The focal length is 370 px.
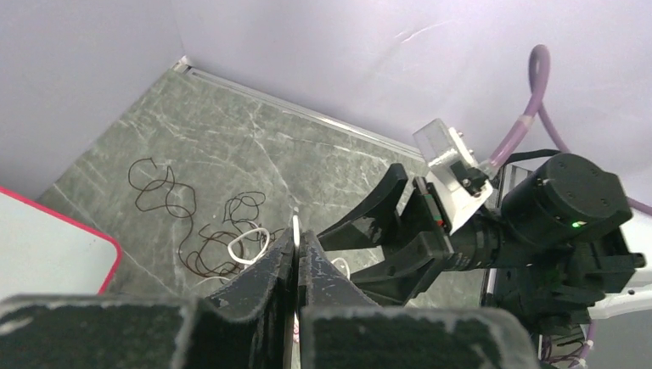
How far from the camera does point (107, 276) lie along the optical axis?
479mm

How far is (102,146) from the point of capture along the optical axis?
641mm

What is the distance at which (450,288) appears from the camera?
1.848ft

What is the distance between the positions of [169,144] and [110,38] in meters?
0.196

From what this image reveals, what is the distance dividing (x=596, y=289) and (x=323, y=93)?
55.5 cm

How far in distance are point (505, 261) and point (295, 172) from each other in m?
0.400

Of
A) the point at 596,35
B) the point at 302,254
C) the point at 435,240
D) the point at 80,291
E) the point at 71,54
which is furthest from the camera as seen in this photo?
the point at 71,54

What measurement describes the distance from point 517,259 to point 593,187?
0.289 ft

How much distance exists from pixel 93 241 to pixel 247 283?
49.0cm

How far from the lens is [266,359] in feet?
0.188

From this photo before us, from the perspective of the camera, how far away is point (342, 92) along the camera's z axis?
0.723m

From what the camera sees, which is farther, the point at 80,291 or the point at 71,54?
the point at 71,54

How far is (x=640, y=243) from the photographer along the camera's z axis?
1.055ft

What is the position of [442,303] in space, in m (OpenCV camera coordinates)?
(0.175, 0.178, 0.549)

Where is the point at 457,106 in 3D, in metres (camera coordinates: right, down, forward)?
(0.230, -0.137, 0.654)

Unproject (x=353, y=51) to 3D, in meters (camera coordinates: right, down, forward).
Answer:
(0.048, -0.232, 0.643)

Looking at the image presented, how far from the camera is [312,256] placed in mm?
108

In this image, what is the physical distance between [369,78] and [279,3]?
0.201 meters

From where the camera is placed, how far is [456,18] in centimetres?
53.7

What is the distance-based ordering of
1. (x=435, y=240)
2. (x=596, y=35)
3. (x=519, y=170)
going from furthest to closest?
(x=519, y=170) > (x=596, y=35) > (x=435, y=240)

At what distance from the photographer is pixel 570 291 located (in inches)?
12.88

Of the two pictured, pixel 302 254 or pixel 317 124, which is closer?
pixel 302 254
